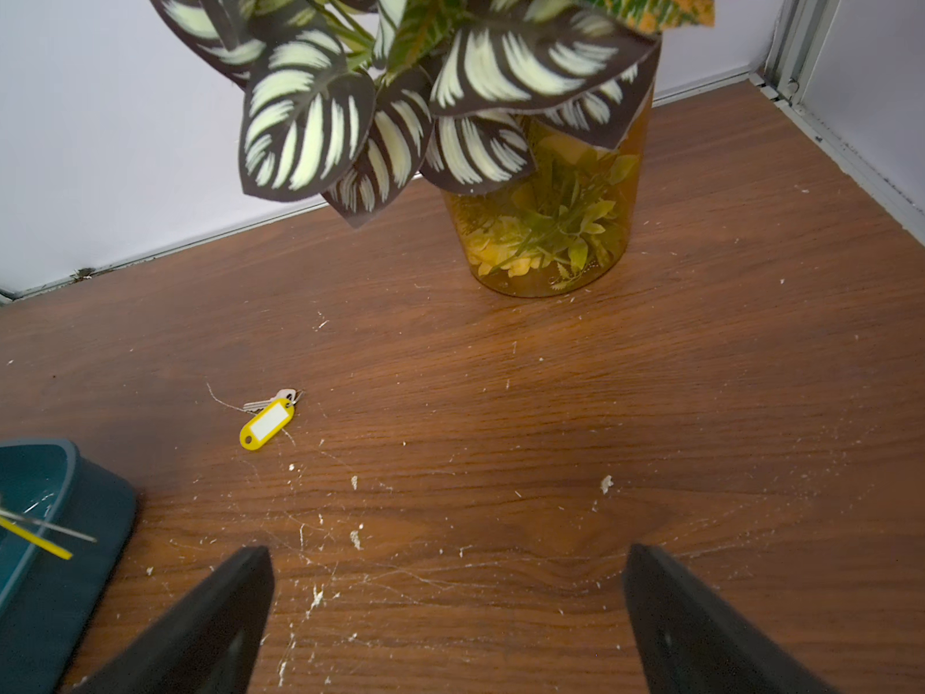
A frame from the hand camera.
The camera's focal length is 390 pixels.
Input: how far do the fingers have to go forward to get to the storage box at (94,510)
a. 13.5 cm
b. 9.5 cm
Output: a
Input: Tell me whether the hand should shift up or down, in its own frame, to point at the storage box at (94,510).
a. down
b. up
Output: a
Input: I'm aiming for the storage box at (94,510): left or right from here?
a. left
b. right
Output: a
